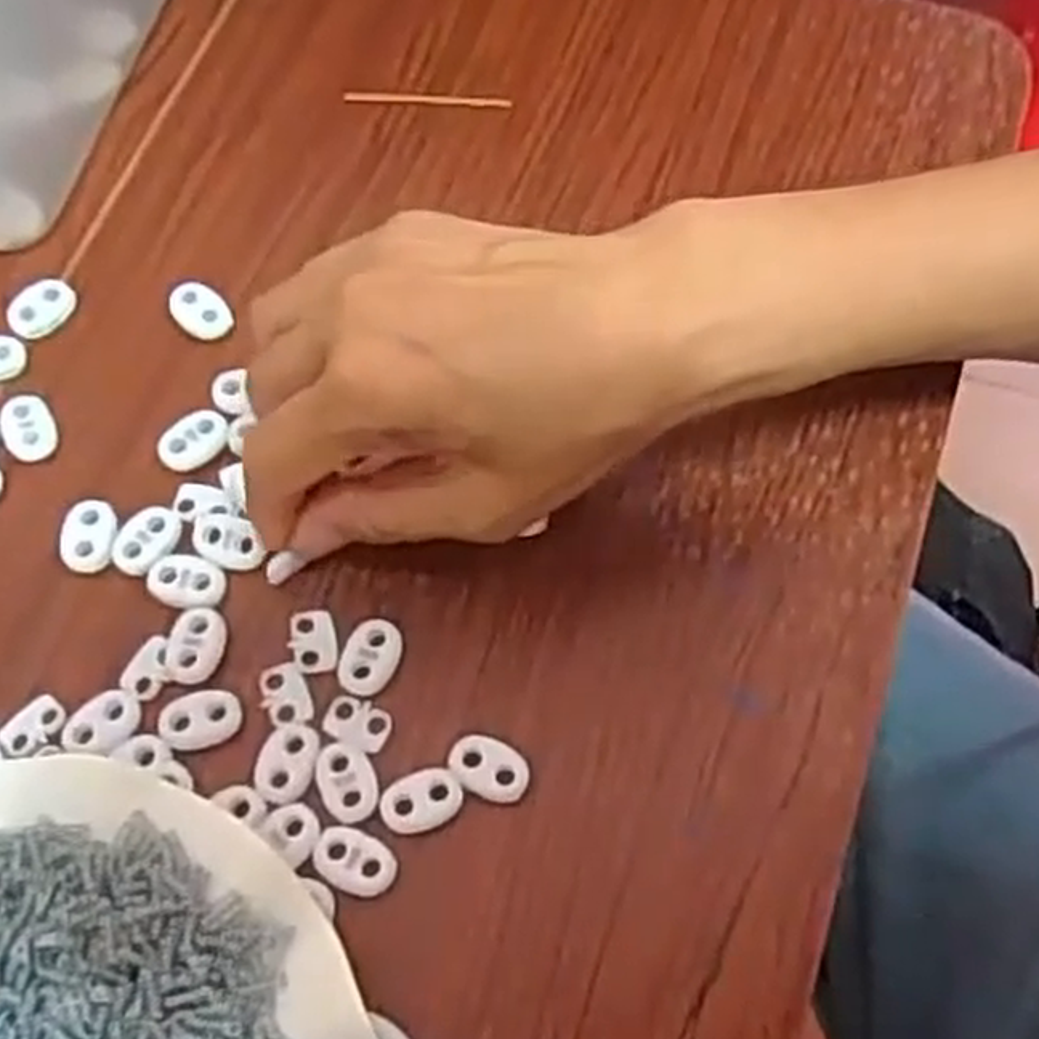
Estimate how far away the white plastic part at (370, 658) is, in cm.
35.0
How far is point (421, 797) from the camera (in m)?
0.330
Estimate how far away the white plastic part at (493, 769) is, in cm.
33.6
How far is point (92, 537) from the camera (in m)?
0.361
